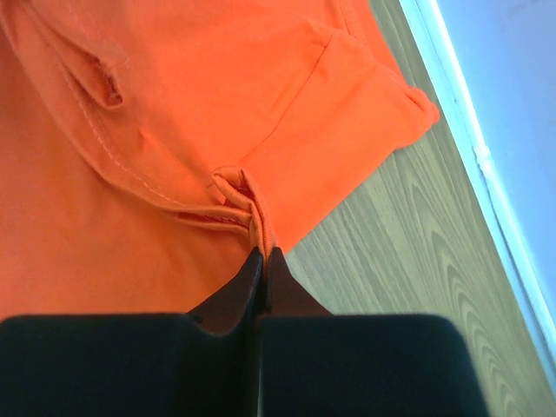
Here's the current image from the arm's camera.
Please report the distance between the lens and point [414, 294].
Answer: approximately 28.9 centimeters
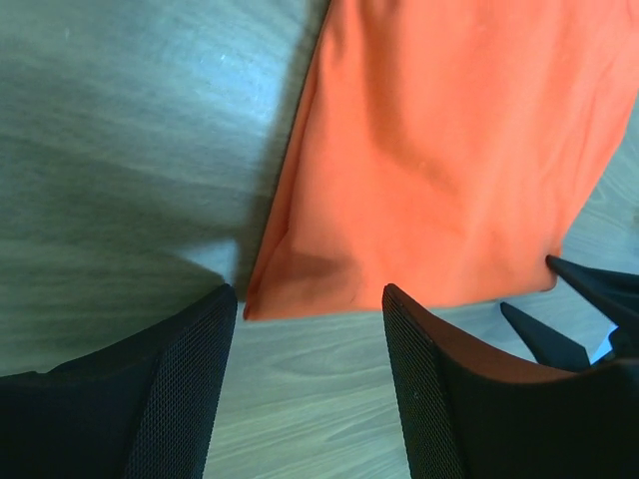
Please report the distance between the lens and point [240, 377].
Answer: approximately 17.7 centimeters
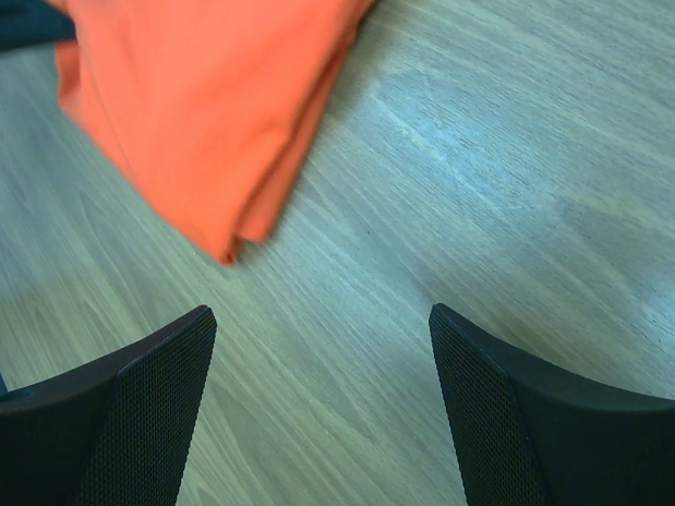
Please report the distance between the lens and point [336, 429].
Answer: approximately 23.1 centimeters
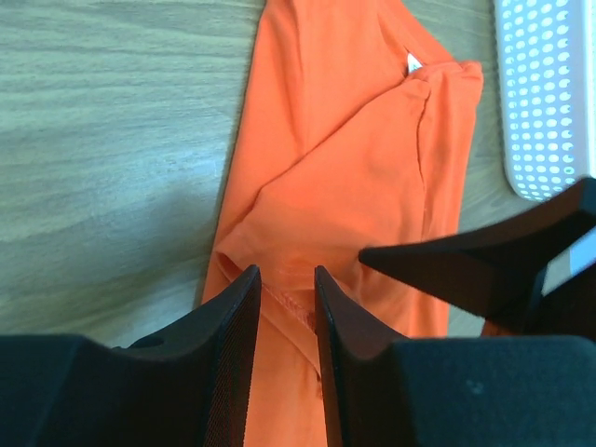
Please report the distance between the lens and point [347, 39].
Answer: approximately 22.9 centimeters
